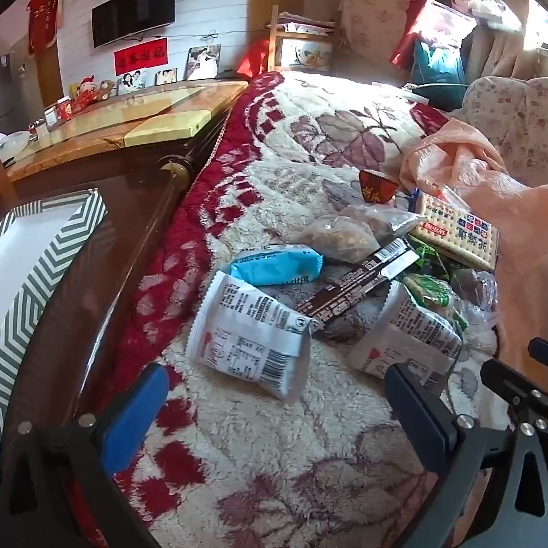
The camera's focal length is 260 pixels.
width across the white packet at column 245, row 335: 5.2cm
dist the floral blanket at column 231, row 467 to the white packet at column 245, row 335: 8.2cm
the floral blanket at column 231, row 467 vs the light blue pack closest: the floral blanket
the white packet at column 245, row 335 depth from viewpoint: 15.1cm
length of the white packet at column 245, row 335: 7.8cm
